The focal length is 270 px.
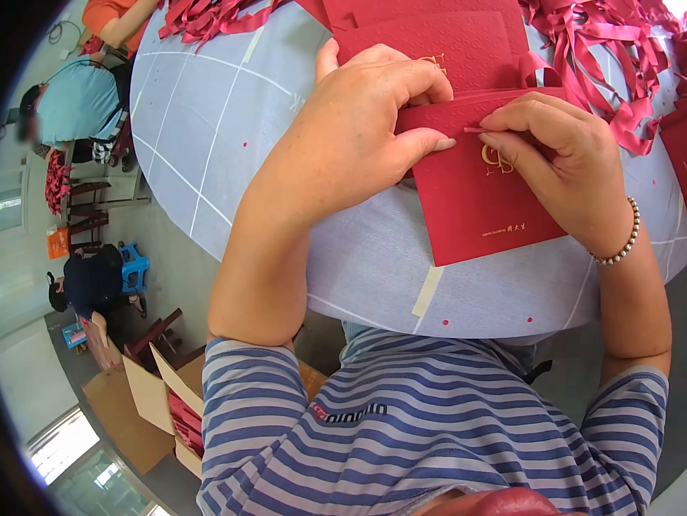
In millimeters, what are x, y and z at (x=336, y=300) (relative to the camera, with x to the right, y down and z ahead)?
(-7, 42, 264)

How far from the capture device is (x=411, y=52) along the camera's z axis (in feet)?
0.501

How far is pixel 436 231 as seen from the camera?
0.210 meters

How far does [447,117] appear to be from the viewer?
0.151 metres

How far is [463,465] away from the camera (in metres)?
0.138

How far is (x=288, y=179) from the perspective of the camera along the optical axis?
12.7 cm

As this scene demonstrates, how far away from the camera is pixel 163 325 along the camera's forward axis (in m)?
1.601

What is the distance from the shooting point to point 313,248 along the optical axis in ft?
0.857

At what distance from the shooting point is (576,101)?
140mm

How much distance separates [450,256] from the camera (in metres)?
0.220

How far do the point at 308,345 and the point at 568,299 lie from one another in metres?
1.250

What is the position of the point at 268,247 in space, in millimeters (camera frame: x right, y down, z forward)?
(-45, -6, 155)

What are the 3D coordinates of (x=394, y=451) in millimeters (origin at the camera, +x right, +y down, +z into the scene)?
(34, 154, 166)

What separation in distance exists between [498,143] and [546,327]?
19.6 cm

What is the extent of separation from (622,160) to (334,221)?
32.0 centimetres

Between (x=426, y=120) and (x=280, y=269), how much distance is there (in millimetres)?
144
